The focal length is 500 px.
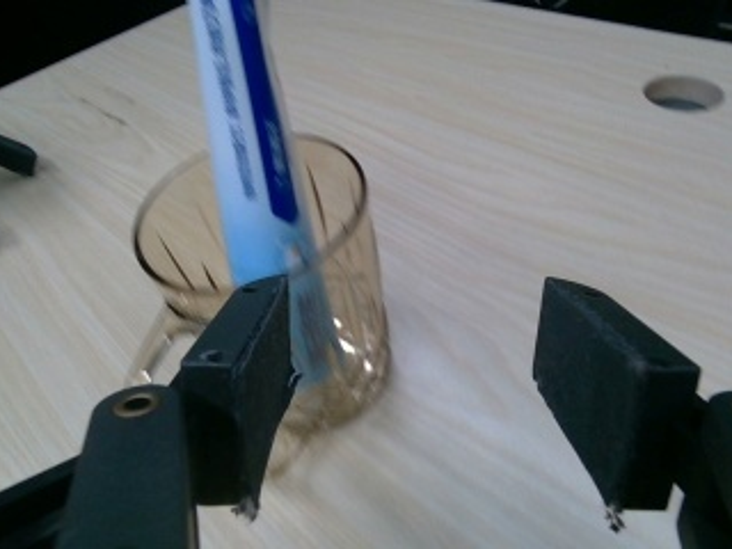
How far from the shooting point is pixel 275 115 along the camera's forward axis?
0.141 meters

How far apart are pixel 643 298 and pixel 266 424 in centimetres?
21.2

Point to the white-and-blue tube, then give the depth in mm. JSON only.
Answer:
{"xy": [248, 138], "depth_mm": 138}

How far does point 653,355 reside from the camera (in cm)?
7.0

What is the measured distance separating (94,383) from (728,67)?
452 millimetres

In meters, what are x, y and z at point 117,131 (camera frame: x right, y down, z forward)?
(-0.207, -0.119, 0.411)

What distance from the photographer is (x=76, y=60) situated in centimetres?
52.6

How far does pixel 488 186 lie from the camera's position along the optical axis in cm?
30.3

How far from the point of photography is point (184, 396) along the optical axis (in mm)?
69

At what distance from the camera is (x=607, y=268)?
0.250 metres

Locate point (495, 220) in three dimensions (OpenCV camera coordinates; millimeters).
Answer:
(73, -31, 283)

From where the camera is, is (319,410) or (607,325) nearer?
(607,325)

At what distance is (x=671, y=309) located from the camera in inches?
9.03

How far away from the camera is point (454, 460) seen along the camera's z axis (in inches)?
7.81

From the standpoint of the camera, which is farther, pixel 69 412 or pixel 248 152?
pixel 69 412

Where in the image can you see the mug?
[362,289]

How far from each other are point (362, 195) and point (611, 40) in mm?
342

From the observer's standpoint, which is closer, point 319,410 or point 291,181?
point 291,181

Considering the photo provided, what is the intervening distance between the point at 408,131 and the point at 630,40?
204 mm
